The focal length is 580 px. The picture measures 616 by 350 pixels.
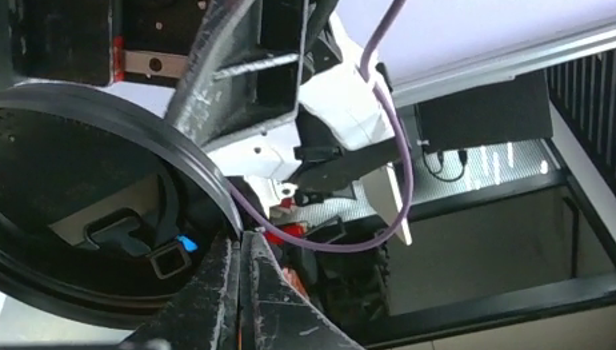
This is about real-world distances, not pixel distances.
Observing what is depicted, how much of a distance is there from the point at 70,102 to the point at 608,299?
4.518 m

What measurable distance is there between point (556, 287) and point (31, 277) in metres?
4.463

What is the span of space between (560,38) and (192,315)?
0.916m

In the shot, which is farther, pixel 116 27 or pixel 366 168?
pixel 366 168

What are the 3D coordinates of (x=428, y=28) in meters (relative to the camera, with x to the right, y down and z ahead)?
(0.168, -0.208, 0.842)

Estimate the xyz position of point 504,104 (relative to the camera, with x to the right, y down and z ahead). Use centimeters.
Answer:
(32.9, -11.9, 101.9)

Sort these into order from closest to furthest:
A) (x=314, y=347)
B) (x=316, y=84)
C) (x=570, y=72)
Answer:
(x=314, y=347) < (x=316, y=84) < (x=570, y=72)

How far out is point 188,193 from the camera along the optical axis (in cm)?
14.8

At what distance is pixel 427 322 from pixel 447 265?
50.9cm

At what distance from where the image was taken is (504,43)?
883 mm

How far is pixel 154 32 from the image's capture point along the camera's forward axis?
9.65 inches

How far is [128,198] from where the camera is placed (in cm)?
15.1

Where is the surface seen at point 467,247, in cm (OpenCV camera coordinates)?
(120.6, 55.9, 461.2)

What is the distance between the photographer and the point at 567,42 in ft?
2.876

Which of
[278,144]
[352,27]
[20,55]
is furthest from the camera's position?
[352,27]

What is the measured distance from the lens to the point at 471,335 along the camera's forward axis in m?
4.304

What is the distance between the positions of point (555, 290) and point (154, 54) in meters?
4.392

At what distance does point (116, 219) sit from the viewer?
0.155 meters

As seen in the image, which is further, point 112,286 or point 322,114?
point 322,114

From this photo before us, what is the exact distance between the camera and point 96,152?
0.476 ft

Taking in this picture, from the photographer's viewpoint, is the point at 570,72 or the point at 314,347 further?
the point at 570,72

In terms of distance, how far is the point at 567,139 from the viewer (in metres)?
4.295

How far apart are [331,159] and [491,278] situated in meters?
4.278
